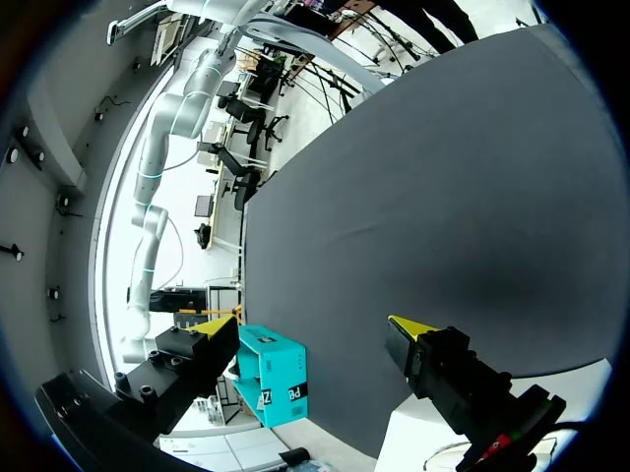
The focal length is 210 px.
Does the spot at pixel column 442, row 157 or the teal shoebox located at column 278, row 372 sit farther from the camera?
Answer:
the teal shoebox located at column 278, row 372
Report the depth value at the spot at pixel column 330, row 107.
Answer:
191.8 cm
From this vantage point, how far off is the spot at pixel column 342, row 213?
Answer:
52.7 cm
